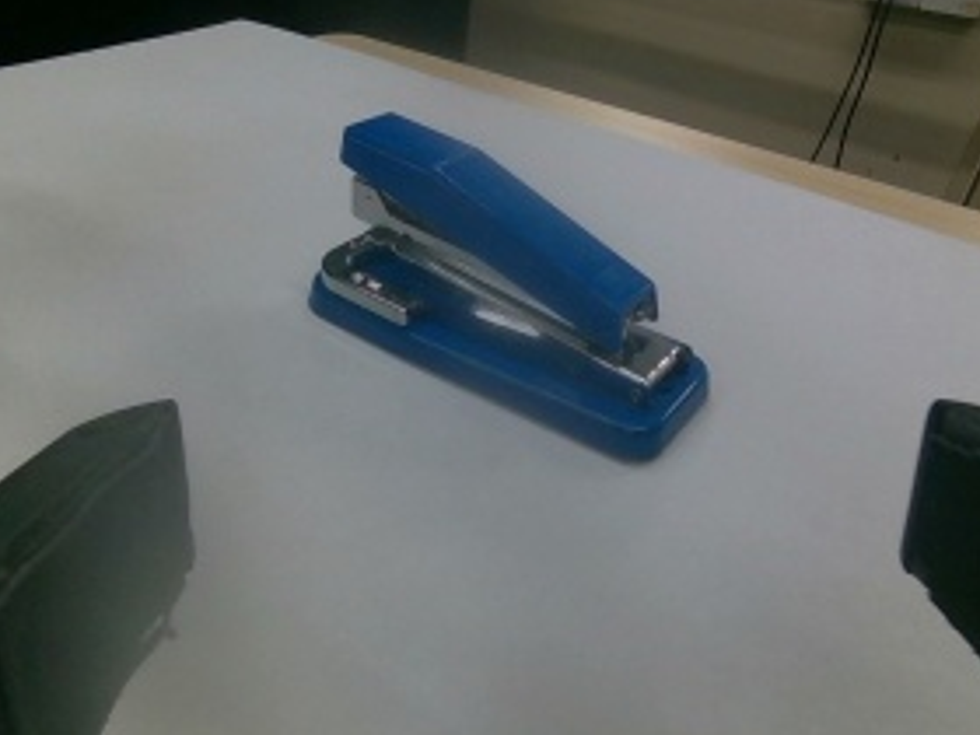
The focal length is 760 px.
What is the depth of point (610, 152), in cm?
39.8
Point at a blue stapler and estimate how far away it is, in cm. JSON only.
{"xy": [477, 281], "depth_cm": 23.7}
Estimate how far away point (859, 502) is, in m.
0.204
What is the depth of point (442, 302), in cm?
24.2
